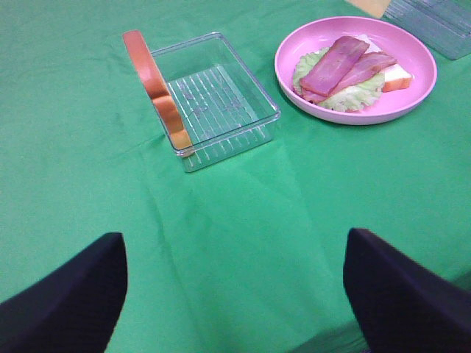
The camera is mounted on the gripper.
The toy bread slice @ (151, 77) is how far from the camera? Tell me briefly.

36.3cm.

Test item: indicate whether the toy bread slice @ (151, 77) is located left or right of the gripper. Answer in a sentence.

Pretty sure it's left.

